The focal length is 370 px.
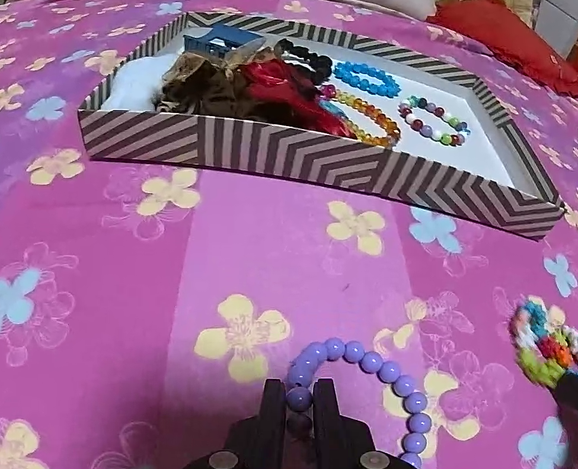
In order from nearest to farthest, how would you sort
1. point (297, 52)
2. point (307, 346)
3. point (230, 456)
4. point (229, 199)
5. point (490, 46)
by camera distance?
point (230, 456), point (307, 346), point (229, 199), point (297, 52), point (490, 46)

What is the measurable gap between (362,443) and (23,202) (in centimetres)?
22.4

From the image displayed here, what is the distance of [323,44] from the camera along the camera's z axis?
14.04 inches

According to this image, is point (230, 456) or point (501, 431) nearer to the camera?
point (230, 456)

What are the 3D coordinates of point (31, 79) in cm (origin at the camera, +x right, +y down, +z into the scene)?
(-26.9, -17.8, 29.1)

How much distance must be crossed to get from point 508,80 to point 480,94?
0.962 ft

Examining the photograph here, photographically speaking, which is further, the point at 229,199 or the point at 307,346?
the point at 229,199

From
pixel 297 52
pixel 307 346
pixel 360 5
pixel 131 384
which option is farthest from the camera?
pixel 360 5

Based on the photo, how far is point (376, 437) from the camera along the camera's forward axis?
129 millimetres

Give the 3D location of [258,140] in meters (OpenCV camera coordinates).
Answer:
(-0.017, -0.053, 0.198)

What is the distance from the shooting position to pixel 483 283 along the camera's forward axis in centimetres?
19.5

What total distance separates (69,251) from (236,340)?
10.1cm

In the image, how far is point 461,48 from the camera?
0.58 metres

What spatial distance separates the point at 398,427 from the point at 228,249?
4.58 inches

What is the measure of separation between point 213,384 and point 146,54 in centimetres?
27.0

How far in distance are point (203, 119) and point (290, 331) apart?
0.12 metres

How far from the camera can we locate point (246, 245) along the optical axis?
0.605 ft

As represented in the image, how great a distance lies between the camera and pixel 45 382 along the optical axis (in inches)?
4.77

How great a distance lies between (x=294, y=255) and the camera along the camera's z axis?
0.18 meters

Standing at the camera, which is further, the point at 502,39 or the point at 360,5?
the point at 360,5

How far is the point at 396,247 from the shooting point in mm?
200

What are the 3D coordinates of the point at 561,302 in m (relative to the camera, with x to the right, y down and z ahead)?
(0.189, 0.039, 0.199)

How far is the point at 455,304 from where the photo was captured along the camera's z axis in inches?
7.12
